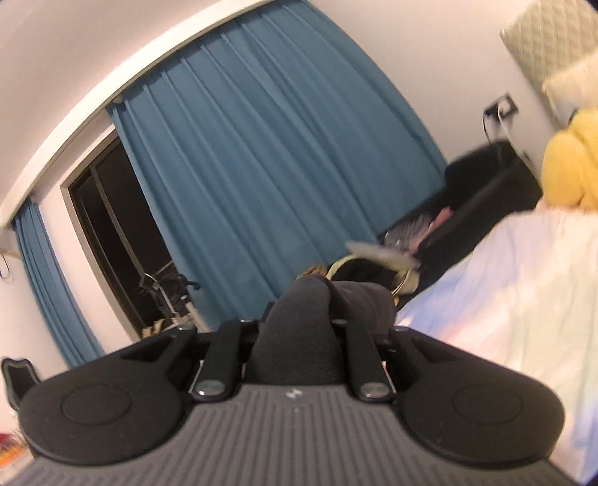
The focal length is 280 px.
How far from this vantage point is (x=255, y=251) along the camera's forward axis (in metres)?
1.552

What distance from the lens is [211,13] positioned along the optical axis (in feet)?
4.666

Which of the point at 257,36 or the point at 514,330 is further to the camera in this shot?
the point at 257,36

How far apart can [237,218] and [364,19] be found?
1469 mm

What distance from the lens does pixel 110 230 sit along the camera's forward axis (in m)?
1.722

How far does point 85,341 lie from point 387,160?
2.415 m

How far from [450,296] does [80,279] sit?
220.6 centimetres

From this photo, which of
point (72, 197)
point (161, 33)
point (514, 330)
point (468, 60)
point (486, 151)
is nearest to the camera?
point (514, 330)

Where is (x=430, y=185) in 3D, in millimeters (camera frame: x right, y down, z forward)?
(856, -360, 1578)

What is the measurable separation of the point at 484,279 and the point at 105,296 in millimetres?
2094

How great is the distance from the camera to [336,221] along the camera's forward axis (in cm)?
154.8

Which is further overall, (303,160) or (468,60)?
(303,160)

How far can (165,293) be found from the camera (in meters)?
1.258

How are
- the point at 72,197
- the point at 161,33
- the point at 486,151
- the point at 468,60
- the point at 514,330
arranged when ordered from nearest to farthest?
the point at 514,330 → the point at 468,60 → the point at 486,151 → the point at 161,33 → the point at 72,197

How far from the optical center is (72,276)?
5.256 feet

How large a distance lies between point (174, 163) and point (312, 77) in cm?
101.1

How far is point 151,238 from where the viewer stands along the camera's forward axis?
1711 mm

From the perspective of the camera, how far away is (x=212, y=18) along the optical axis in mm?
1425

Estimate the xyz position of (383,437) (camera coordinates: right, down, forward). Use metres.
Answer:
(0.018, 0.038, 0.043)

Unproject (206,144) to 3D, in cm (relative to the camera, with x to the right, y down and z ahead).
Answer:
(-52.0, -58.4, 152.7)

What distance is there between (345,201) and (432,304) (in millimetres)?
1106

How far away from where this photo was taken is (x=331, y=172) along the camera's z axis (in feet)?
5.002
